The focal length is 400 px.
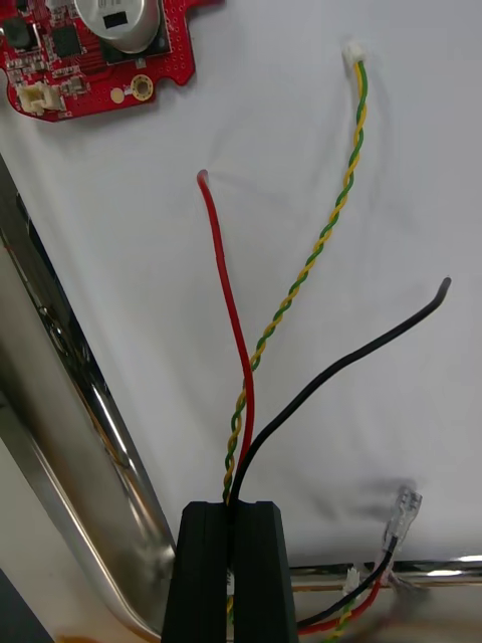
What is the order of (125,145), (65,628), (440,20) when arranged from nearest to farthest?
(440,20) < (125,145) < (65,628)

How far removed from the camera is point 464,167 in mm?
103

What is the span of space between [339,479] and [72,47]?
162 millimetres

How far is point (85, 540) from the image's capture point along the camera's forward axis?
146 mm

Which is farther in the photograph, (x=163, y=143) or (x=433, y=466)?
(x=433, y=466)

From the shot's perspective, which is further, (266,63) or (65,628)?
(65,628)

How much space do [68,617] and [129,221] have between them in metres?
0.242

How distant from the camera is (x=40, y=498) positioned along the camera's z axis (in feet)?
0.459

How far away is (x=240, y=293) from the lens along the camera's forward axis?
128 millimetres

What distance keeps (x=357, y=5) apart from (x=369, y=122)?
26mm

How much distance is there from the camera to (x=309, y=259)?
0.120m

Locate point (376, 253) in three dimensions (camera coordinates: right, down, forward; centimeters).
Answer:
(4.2, -2.0, 11.6)

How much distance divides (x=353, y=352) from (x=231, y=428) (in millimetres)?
54

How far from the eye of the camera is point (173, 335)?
0.138 meters

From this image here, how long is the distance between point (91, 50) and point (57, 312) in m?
0.081

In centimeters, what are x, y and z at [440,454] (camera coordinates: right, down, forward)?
(7.4, 4.7, 13.9)

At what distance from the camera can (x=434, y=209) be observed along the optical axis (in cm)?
10.9

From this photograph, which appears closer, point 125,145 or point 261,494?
point 125,145

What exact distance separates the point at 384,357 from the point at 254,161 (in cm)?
7.3

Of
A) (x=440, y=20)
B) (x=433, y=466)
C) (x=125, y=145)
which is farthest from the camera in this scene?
(x=433, y=466)

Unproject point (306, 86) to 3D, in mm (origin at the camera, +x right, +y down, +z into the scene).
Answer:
(19, -61, 102)

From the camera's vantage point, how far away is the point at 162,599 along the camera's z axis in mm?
170

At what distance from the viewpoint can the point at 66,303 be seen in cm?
14.1
